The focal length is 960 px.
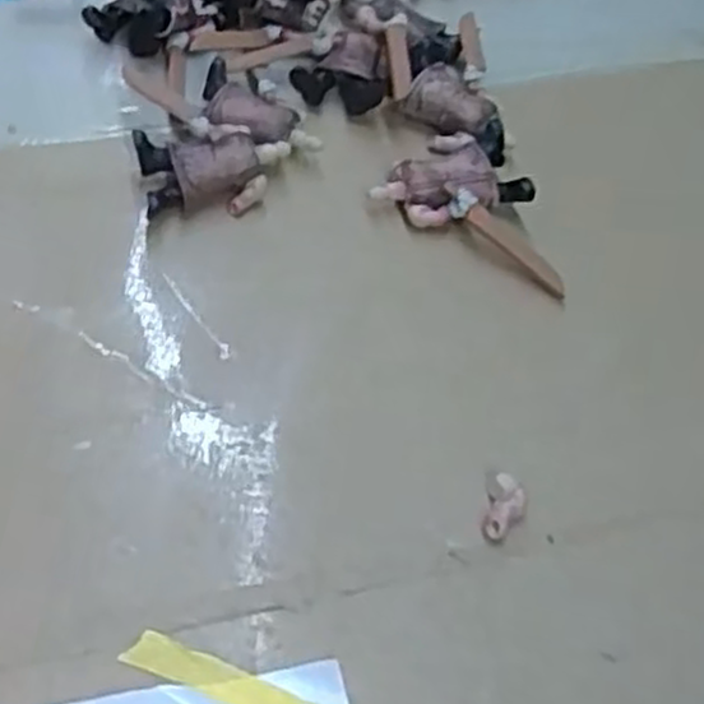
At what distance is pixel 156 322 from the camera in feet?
1.13

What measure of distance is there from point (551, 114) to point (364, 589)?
0.730 ft

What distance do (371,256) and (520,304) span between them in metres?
0.06

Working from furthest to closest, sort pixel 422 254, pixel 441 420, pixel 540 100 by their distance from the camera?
pixel 540 100
pixel 422 254
pixel 441 420

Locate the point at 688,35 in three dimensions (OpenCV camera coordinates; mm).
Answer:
(157, -150, 460)

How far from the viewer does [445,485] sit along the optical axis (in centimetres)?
32.6

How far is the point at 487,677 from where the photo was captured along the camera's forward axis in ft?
0.98

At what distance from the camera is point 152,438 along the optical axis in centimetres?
32.1

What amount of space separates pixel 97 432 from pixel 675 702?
0.599 ft

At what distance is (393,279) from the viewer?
0.37 m

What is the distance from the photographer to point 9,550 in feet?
0.97

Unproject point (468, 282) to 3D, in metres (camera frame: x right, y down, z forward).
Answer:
(0.042, -0.027, 0.370)

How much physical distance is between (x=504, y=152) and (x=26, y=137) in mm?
200

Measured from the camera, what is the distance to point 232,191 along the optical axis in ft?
1.22

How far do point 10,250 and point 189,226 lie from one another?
0.227 ft

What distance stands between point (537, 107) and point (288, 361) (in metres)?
0.17

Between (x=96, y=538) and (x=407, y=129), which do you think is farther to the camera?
(x=407, y=129)

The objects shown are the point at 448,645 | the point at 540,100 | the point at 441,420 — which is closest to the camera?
the point at 448,645

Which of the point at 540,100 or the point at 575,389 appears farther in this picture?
the point at 540,100

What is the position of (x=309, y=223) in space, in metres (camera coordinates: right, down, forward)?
(-0.017, -0.051, 0.381)

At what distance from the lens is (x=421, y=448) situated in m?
0.33

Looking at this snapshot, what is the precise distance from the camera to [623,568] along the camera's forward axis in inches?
12.60

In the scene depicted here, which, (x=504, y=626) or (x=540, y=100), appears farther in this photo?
(x=540, y=100)
